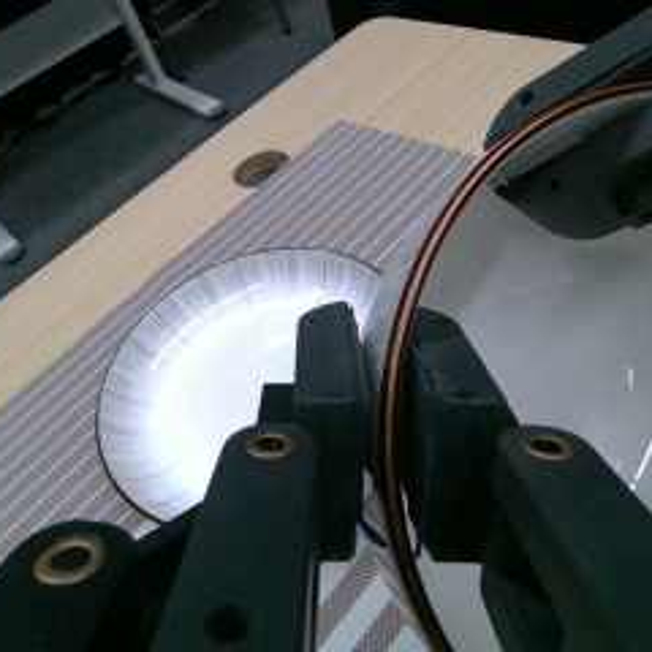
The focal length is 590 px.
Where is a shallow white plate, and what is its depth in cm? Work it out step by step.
Location: (210, 346)
Edge pixels: (110, 474), (316, 250)
Size in the image = √((316 − 110)² + (474 − 250)²) = 304 px
Physical size ≈ 17.3 cm
Distance from the camera = focal length × physical size ÷ size in the image = 590 × 17.3 ÷ 304 = 33.6 cm
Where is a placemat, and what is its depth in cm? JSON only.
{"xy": [359, 191], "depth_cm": 44.2}
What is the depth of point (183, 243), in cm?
45.5
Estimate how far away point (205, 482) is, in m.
0.31
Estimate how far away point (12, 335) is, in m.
0.44
